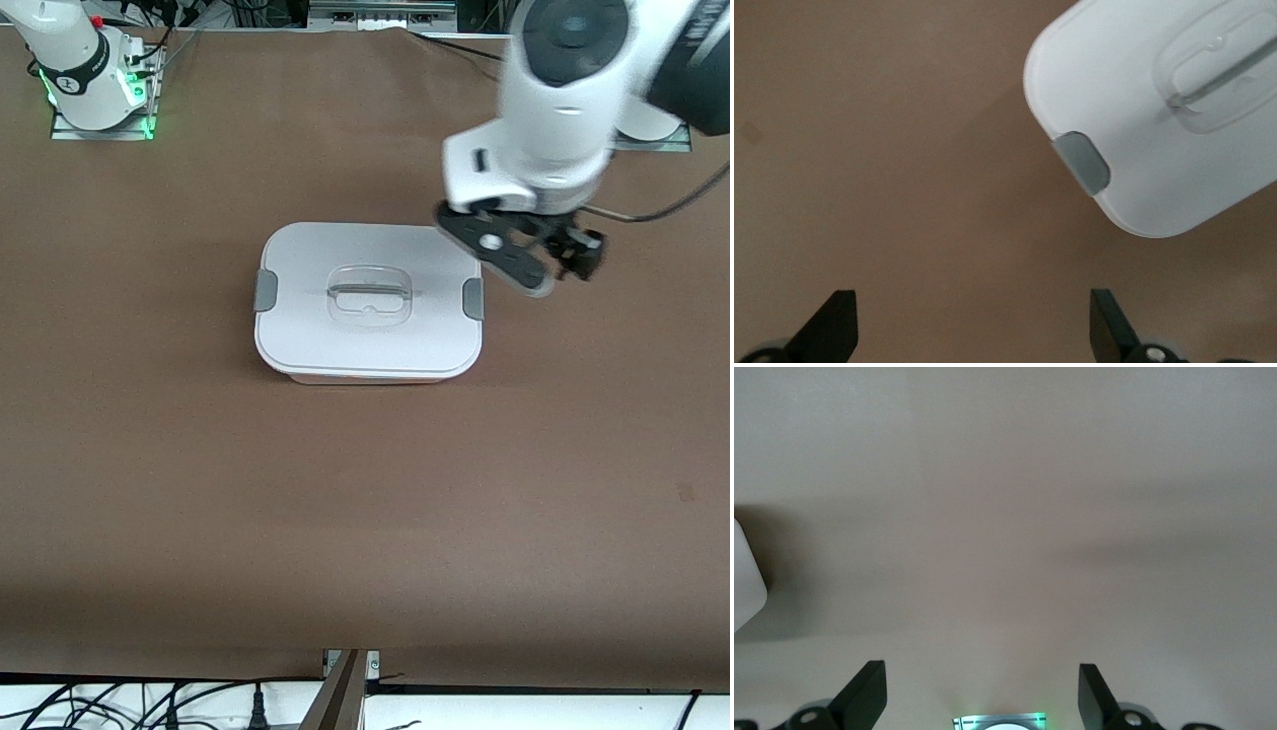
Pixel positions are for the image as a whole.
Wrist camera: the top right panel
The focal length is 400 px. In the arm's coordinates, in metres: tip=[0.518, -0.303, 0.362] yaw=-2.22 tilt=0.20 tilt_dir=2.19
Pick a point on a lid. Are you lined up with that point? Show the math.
Lid: at (1150, 114)
Where the gripper would land: (1007, 118)
Error right in the picture ~ 0.135 m
Error up in the picture ~ 0.032 m
Picture right, in the arm's axes = (cos(yaw), sin(yaw)) = (cos(-2.22), sin(-2.22)) = (-0.605, -0.797)
Picture up, in the arm's axes = (-sin(yaw), cos(yaw)) = (0.797, -0.605)
Move = error right * picture right + error up * picture up = 0.135 * (-0.605, -0.797) + 0.032 * (0.797, -0.605) = (-0.056, -0.127) m
Goal = tip + move = (0.518, -0.303) + (-0.056, -0.127) = (0.462, -0.430) m
Distance to move = sqrt((-0.056)**2 + (-0.127)**2) = 0.139 m
Lined up (within 0.02 m)? 0.139 >= 0.02, so no
